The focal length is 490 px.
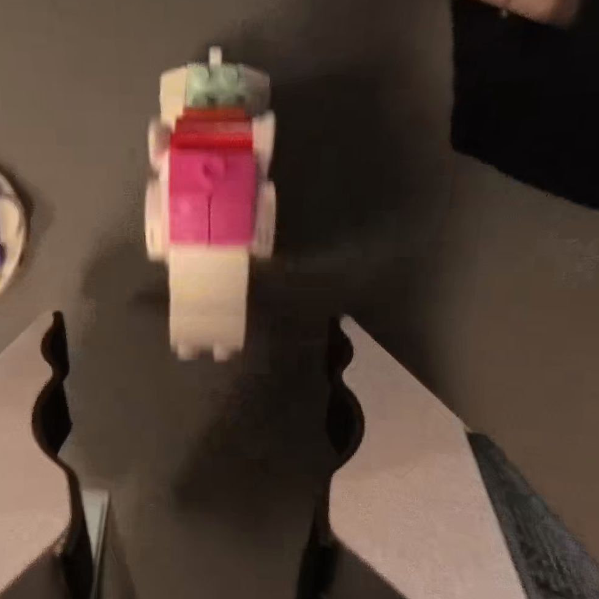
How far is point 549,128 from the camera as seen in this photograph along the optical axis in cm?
19.8

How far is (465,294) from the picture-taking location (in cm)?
18.1

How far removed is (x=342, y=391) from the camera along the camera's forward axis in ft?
0.352

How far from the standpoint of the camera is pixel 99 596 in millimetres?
127

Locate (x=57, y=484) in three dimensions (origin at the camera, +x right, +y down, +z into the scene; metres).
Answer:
(-0.039, 0.030, 0.069)

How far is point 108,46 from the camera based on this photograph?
193mm

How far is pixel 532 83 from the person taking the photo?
0.200 meters

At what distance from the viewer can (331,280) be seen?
0.575 feet

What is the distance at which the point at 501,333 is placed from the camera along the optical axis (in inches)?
7.02

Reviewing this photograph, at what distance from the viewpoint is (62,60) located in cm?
18.8
